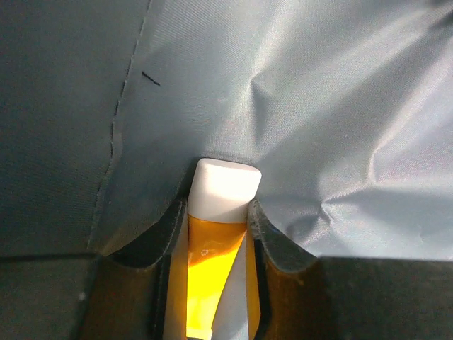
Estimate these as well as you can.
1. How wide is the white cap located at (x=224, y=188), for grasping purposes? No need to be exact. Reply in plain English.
The white cap located at (x=224, y=188) has a width of 1 inch.
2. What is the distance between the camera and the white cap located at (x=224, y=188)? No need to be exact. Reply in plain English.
Measured from the camera, the white cap located at (x=224, y=188) is 5 inches away.
